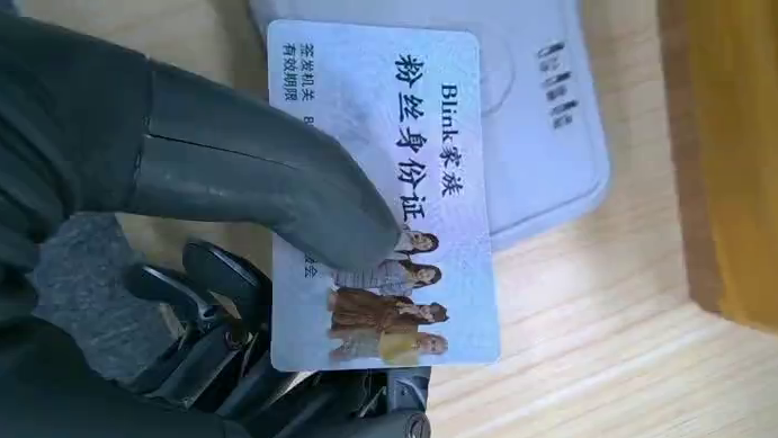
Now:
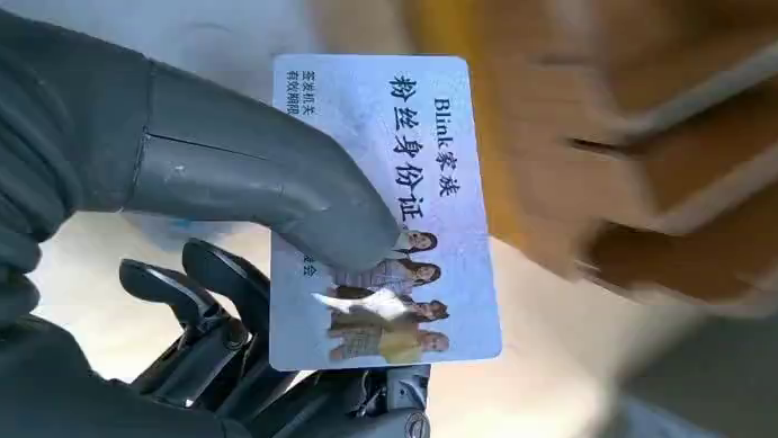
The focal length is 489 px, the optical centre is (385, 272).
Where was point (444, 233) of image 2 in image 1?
moved
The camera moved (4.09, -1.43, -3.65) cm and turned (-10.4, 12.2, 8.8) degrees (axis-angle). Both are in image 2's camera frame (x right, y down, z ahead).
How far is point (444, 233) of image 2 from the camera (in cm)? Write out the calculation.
Match in image 1: it moved, so can't triangulate
Depth by eye ≈ 12.4 cm
